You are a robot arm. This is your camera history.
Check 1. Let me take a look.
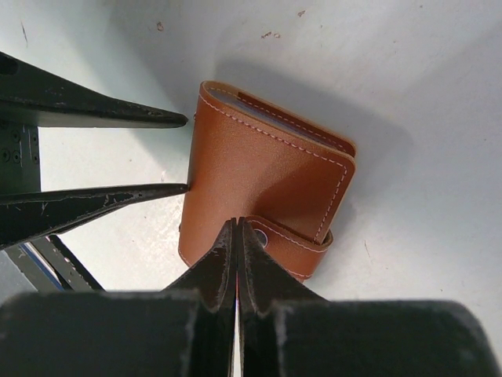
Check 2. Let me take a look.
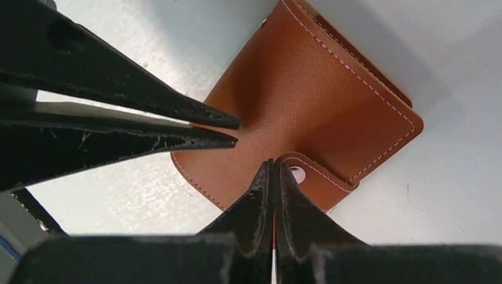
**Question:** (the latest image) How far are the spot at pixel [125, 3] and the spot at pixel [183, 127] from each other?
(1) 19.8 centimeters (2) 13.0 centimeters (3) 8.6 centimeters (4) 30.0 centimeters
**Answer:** (3)

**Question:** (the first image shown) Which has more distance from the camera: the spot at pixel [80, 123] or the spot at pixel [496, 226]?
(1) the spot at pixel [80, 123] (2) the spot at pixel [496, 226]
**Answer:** (1)

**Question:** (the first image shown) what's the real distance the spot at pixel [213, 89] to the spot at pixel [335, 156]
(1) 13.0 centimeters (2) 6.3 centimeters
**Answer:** (2)

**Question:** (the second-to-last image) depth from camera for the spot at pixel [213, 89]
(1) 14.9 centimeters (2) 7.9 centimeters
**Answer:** (1)

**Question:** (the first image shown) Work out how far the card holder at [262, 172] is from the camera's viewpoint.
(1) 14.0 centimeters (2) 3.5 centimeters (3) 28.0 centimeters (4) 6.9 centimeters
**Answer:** (1)

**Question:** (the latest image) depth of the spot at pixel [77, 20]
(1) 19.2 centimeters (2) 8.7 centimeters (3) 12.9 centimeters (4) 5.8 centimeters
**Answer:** (1)

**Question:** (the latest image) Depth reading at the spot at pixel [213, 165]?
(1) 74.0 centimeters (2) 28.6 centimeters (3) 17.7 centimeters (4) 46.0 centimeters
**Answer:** (3)

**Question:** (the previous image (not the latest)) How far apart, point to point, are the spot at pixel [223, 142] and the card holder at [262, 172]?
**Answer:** 2.2 centimeters

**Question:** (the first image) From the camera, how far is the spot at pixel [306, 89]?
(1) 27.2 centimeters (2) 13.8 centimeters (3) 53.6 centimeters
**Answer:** (2)

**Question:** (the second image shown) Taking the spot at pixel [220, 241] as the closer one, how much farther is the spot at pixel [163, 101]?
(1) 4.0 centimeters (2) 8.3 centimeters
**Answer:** (2)

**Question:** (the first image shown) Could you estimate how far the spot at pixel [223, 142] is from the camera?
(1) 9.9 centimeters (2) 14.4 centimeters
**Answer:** (2)

